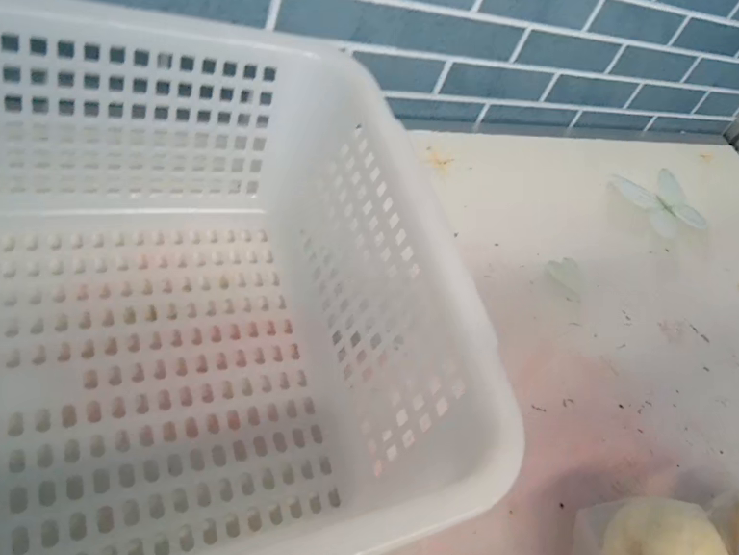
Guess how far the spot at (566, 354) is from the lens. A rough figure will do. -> 18 in
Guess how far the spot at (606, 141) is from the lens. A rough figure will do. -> 25 in
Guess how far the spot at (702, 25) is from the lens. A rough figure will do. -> 24 in
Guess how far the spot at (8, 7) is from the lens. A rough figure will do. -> 12 in
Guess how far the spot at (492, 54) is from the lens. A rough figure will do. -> 21 in
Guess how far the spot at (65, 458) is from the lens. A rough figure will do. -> 12 in
